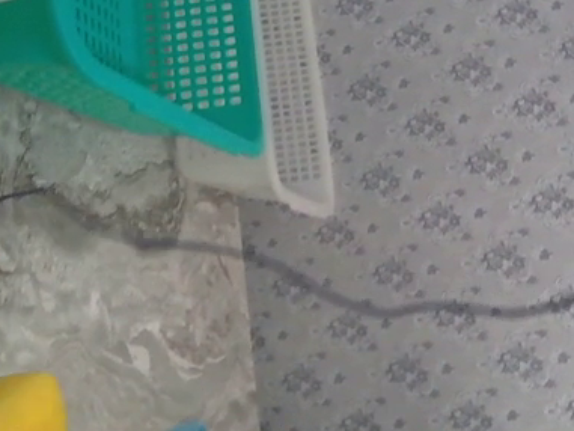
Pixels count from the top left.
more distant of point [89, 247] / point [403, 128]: point [403, 128]
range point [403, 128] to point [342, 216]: 132 mm
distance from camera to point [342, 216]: 737 mm
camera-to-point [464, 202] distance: 693 mm
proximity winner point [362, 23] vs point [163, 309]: point [163, 309]
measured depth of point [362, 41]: 746 mm
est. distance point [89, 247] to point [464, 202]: 441 mm
